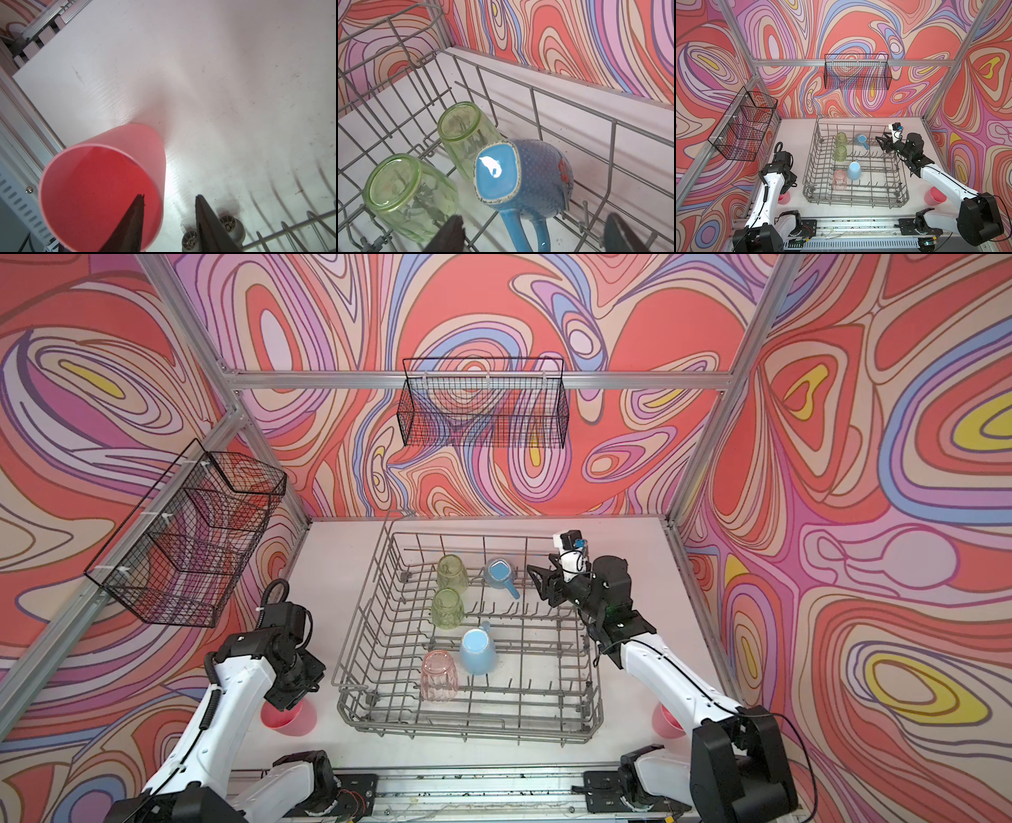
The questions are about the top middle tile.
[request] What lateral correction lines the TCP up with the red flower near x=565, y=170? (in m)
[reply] 0.041 m right
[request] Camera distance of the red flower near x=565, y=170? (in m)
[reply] Around 0.254 m
